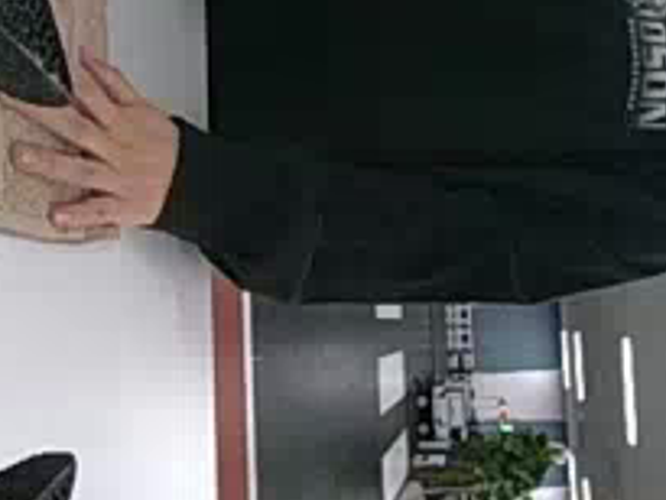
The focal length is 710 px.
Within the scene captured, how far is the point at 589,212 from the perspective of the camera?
0.59 metres

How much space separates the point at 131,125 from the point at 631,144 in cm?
40.6

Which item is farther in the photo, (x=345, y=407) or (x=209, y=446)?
(x=345, y=407)

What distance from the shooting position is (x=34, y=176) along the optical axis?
15.82 inches

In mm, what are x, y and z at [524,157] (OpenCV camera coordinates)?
(165, -79, 604)

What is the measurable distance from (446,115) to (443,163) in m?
0.04

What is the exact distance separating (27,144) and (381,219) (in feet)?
0.89

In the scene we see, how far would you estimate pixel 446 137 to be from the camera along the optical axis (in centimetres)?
61.5

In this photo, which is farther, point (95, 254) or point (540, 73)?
point (540, 73)

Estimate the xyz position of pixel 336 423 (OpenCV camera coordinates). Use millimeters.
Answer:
(23, 1168, 4697)

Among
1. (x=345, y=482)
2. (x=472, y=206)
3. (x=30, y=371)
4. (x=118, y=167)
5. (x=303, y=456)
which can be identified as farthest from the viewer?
(x=345, y=482)

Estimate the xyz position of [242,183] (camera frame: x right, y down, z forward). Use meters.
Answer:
(-0.065, -0.047, 0.508)

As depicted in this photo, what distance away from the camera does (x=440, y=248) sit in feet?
1.90

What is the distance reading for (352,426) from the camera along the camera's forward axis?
5.25m

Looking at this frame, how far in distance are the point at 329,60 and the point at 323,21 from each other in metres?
0.04

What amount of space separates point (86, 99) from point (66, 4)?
0.220ft

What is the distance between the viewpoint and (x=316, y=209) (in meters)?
0.54

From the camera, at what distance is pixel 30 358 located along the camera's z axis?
394 millimetres

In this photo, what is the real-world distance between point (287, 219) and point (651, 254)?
12.58 inches

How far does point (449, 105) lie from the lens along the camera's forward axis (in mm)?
614

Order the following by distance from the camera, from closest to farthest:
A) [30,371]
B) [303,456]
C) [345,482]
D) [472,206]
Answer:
[30,371]
[472,206]
[303,456]
[345,482]

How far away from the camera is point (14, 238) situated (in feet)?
1.28

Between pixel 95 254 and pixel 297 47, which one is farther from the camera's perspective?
pixel 297 47
